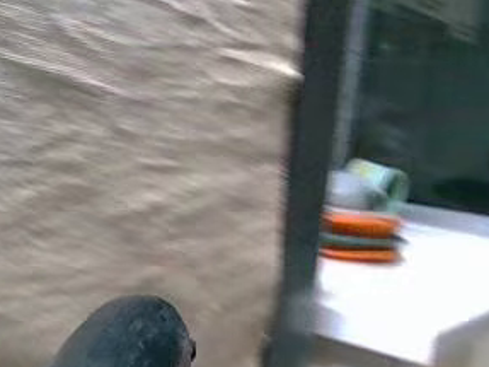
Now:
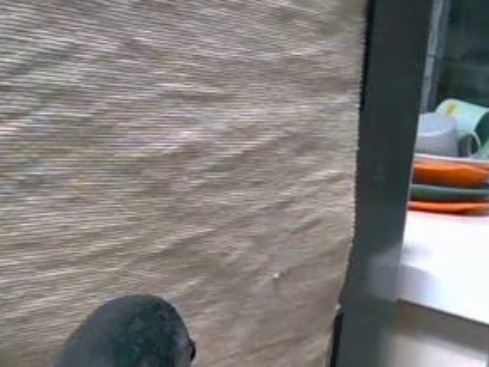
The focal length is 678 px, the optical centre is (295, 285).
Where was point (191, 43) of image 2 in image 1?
[159, 129]
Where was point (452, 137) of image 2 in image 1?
[364, 194]
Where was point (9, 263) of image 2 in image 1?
[22, 292]
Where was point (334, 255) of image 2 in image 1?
[263, 293]
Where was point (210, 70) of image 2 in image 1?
[171, 148]
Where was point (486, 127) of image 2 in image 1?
[394, 186]
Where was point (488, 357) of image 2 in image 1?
out of view
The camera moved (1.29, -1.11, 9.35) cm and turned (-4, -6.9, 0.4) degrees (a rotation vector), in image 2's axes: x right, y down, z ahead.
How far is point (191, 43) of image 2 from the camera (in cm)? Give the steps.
In image 1: (159, 129)
Lens distortion: small
Without the rotation = (159, 129) rotated by (4, 6.9, -0.4) degrees = (239, 82)
Disparity in x = 239 - 191 = 48 px
Pixels from centre = 239 - 295 = -56 px
Depth = (focal length × move right - pixels from centre × move ahead) / disparity = (678 × 1.29 - (-56) × 9.35) / 48 = (874.62 - (-523.6)) / 48 = 1398.22 / 48 = 29.1 cm
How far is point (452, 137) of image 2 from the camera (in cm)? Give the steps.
In image 1: (364, 194)
Lens distortion: small
Without the rotation = (364, 194) rotated by (4, 6.9, -0.4) degrees = (448, 142)
Disparity in y = 142 - 137 = 5 px, too small to triangulate
Estimated depth ≈ 87.5 cm
